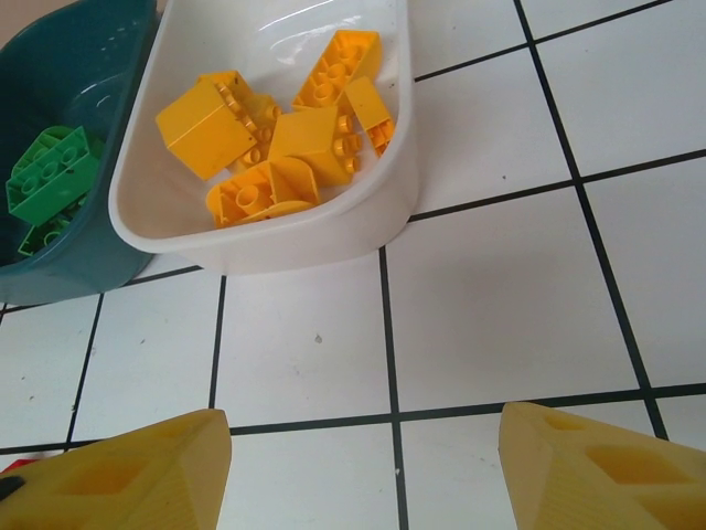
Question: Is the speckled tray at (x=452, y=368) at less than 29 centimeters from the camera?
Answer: I can't find the speckled tray in this picture.

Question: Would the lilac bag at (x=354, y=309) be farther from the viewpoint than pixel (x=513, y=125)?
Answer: The camera can't see the lilac bag from here.

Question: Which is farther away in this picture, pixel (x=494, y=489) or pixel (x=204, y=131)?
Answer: Pixel (x=204, y=131)

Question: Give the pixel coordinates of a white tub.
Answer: (x=309, y=237)

